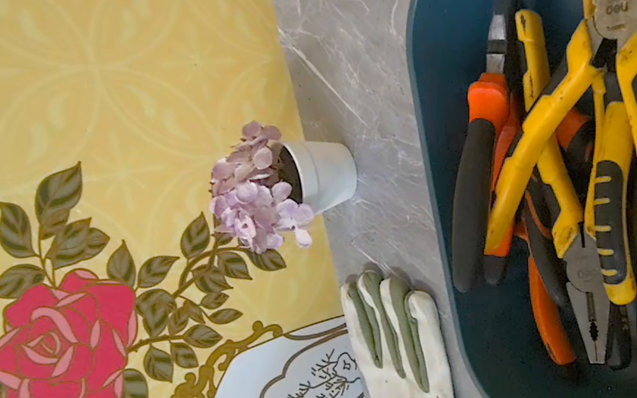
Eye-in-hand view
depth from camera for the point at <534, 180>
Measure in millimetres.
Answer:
I'd say 253 millimetres.
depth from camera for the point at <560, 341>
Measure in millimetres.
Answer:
I'd say 273 millimetres.
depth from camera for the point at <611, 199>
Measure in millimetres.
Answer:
I'd say 208 millimetres.
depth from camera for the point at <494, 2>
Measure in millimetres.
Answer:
I'd say 281 millimetres.
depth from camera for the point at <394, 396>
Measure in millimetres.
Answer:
I'd say 478 millimetres.
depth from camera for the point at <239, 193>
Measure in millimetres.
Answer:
I'd say 430 millimetres.
